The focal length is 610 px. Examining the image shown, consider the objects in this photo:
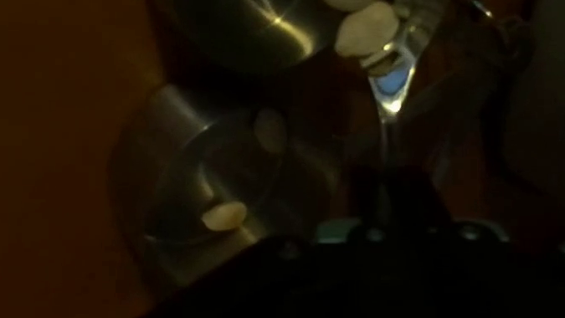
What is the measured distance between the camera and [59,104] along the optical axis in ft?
0.59

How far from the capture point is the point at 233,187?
223mm

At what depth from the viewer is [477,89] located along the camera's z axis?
22.8cm

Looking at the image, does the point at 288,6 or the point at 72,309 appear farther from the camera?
the point at 72,309

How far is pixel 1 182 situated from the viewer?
18.1cm

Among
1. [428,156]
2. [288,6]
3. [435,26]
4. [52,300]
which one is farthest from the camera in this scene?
[428,156]

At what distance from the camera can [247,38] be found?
17.3cm

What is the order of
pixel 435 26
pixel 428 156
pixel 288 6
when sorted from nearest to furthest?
pixel 435 26 < pixel 288 6 < pixel 428 156

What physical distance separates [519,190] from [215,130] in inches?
8.51

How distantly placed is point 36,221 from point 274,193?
81 mm

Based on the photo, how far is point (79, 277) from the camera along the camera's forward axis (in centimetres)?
21.3

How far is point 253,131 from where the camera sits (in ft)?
0.69

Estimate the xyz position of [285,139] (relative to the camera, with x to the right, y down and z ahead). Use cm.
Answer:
(0.1, -0.7, 21.5)

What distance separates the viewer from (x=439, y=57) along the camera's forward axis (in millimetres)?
250

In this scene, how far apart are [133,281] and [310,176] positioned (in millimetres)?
76

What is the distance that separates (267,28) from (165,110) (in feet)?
0.13

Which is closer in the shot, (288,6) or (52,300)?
(288,6)

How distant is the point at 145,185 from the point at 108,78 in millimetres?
35

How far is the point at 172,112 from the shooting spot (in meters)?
0.19

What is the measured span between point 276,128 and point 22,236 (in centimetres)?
8.9

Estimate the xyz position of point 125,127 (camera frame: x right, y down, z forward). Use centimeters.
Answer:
(-5.0, -1.0, 19.4)

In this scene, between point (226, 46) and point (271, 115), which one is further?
point (271, 115)

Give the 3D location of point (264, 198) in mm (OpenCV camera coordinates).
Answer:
(-6, 14, 226)
